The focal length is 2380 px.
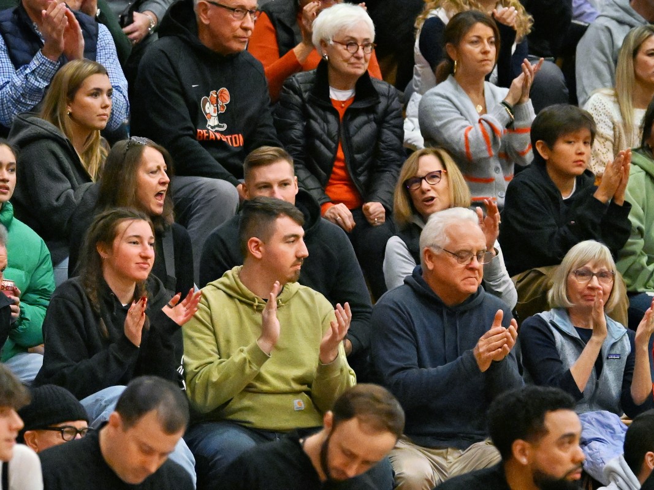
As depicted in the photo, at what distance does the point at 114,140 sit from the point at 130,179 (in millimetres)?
2680

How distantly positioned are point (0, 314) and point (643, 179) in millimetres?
4587

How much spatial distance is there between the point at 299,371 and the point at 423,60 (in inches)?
200

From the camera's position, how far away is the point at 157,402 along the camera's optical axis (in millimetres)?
7454

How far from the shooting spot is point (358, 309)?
36.1 feet

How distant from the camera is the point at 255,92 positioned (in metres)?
13.3

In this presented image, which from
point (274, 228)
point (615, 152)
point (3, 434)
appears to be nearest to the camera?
point (3, 434)

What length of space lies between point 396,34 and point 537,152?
3266mm

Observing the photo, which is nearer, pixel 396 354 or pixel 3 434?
pixel 3 434

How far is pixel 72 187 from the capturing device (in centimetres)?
1152

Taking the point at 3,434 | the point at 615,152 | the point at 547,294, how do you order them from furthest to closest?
the point at 615,152 → the point at 547,294 → the point at 3,434

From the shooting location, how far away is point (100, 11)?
45.8 ft

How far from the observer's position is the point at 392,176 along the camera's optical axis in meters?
13.2

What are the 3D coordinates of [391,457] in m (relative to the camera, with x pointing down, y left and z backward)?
(0.87, -0.26, -9.76)

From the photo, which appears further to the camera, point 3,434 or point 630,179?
point 630,179

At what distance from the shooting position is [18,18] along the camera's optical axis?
42.0ft

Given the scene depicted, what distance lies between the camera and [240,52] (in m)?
13.4

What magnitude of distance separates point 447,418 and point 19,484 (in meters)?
3.22

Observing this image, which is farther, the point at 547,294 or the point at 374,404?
the point at 547,294

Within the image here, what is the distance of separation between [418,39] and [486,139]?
1.69m

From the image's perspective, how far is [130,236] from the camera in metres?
9.56

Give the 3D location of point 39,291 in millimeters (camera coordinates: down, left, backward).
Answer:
(209, 1299, -10759)

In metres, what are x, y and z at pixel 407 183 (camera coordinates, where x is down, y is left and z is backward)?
(-0.31, -0.41, -12.12)
